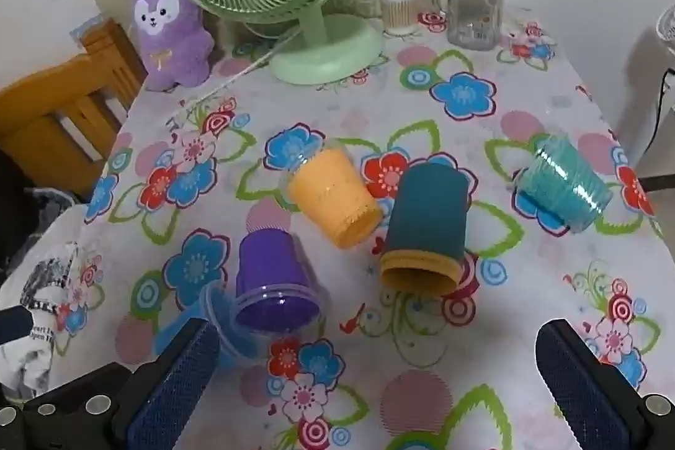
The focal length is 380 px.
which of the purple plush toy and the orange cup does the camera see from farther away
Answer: The purple plush toy.
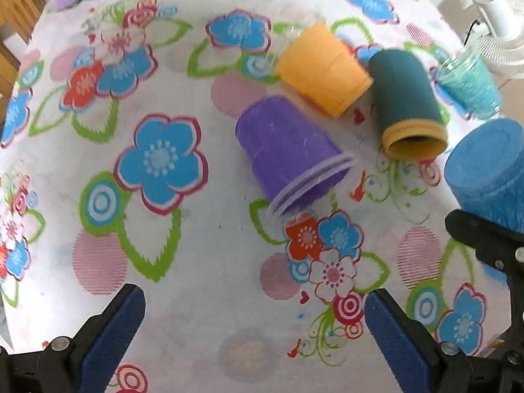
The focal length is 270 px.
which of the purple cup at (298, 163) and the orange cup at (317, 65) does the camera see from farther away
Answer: The orange cup.
